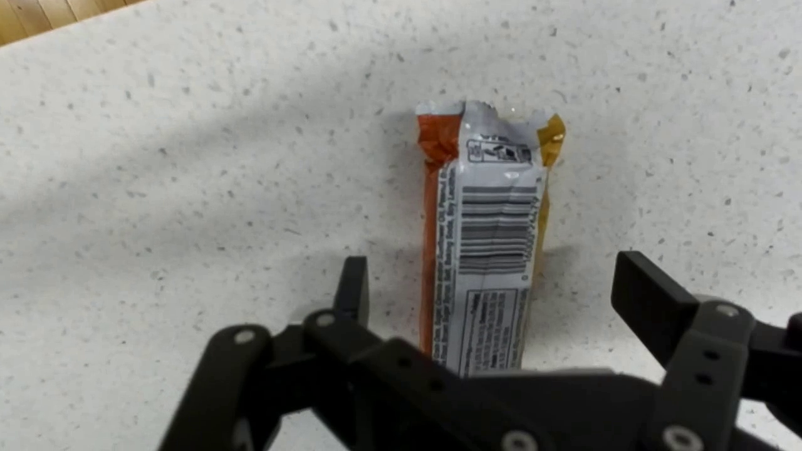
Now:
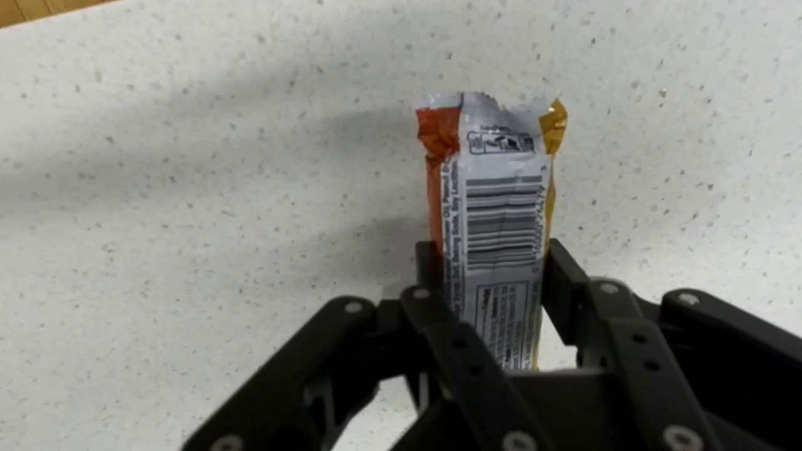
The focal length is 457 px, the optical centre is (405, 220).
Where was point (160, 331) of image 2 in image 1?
hidden
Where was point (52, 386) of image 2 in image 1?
[96, 433]
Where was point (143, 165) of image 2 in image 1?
[198, 178]
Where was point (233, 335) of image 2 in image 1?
hidden
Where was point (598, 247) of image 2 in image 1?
[731, 257]
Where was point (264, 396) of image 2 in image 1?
on the gripper
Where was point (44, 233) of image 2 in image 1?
[90, 261]
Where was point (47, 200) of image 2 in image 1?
[94, 223]
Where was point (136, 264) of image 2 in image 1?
[189, 293]
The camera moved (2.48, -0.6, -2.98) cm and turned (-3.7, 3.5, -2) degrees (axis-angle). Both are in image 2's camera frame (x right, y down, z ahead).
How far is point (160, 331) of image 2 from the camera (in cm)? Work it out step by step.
Same point in image 1: hidden, so can't triangulate
Estimated depth ≈ 24.0 cm
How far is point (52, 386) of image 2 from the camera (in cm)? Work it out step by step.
Same point in image 1: (96, 433)
Lens distortion: small
Corrected for the turn = (96, 433) rotated by (3.7, -3.5, 2) degrees = (56, 395)
Parallax in y = 395 - 386 = 9 px, too small to triangulate
Estimated depth ≈ 25.7 cm
